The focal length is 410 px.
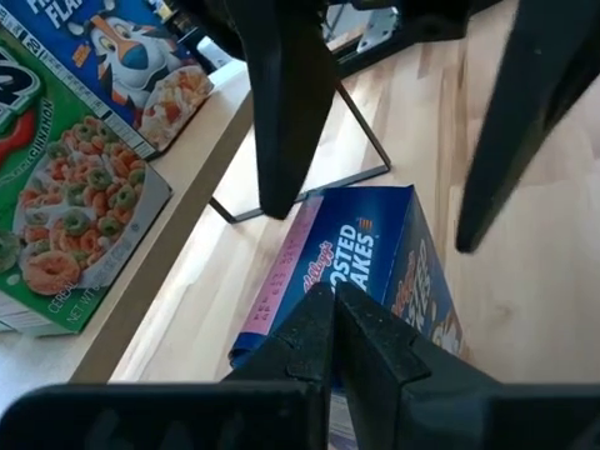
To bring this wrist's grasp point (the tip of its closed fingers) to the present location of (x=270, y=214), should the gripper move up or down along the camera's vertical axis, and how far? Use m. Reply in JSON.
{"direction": "up", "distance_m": 0.023}

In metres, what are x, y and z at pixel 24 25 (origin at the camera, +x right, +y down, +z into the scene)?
(-0.133, -0.096, 0.192)

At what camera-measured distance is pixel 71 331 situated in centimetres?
13.6

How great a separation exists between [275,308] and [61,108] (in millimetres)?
107

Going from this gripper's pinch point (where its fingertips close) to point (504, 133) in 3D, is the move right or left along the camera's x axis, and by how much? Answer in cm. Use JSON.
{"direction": "right", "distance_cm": 3.9}

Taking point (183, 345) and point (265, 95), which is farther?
point (183, 345)

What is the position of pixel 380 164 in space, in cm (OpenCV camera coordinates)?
(7.3, -5.5, 36.8)

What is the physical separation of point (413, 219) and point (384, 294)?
0.110ft

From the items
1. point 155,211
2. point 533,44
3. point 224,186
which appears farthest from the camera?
point 224,186

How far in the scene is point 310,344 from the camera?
70 millimetres

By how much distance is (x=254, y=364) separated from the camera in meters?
0.063

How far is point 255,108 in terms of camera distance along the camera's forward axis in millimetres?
130

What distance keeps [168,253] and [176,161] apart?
71 mm

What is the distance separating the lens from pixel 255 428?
0.036m

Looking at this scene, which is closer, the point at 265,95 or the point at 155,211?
the point at 265,95

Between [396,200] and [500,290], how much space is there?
124 mm

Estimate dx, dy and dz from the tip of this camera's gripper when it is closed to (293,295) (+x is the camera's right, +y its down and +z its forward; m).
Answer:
(-0.012, 0.001, 0.014)

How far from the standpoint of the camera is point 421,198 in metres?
0.307

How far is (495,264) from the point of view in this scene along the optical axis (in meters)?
0.232

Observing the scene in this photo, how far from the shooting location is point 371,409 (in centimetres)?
7.2

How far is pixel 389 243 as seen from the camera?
0.124m

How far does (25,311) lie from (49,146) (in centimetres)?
5.7

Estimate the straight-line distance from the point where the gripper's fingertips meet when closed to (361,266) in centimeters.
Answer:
1.7

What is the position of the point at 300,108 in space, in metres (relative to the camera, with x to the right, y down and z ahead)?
(0.000, -0.039, 0.137)

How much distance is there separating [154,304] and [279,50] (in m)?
0.381

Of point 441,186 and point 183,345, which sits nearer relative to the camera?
point 441,186

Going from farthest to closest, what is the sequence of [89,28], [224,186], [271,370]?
[224,186] → [89,28] → [271,370]
